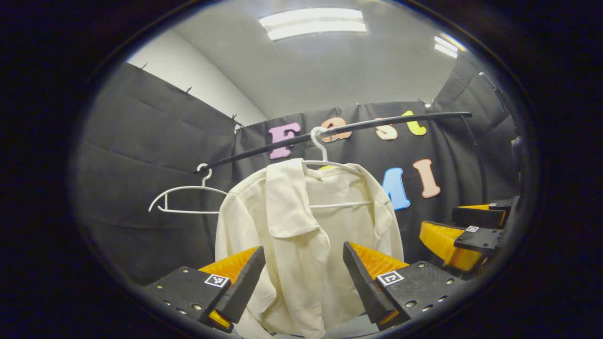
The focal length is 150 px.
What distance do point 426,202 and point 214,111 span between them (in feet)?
5.993

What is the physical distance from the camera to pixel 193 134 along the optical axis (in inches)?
34.79

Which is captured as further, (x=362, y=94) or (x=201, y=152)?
(x=362, y=94)

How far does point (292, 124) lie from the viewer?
3.923ft

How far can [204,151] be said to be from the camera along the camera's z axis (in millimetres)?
957

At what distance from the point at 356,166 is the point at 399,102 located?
107.0 cm

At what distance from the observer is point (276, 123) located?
1.266 m

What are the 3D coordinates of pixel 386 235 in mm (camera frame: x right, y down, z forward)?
(175, 150, 246)

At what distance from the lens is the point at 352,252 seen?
0.114 metres

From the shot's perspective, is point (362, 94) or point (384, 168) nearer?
point (384, 168)

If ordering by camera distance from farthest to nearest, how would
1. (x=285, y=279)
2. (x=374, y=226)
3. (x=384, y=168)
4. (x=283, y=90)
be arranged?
(x=283, y=90) → (x=384, y=168) → (x=374, y=226) → (x=285, y=279)

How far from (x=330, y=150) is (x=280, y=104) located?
80.91 inches

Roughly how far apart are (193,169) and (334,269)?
101.1cm

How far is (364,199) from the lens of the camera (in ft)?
1.057

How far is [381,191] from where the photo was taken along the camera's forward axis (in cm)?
29.2

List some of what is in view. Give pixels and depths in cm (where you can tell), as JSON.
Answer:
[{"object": "empty white hanger", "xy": [186, 202]}, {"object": "black rail", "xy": [376, 123], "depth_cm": 30.7}, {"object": "cream button-up shirt", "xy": [301, 235], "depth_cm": 22.1}]

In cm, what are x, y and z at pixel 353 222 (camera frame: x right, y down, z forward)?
(11.3, 12.8, 29.5)

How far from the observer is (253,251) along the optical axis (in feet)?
0.417
